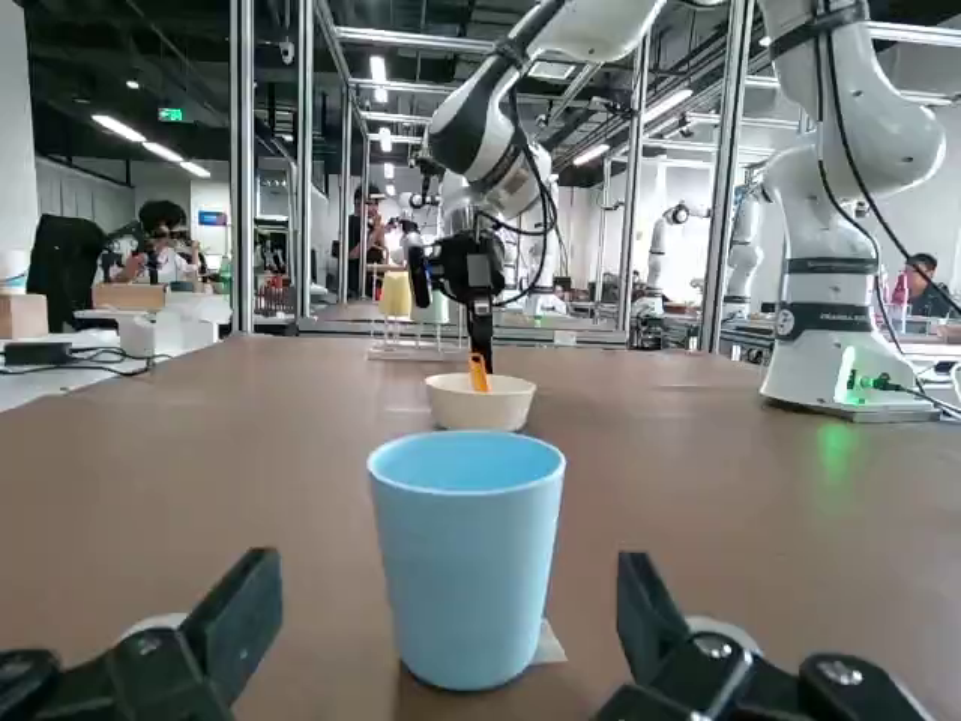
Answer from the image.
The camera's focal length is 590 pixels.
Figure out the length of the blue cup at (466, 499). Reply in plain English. The overall length of the blue cup at (466, 499) works out to 10.3 cm.
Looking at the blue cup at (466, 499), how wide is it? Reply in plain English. The breadth of the blue cup at (466, 499) is about 6.3 cm.
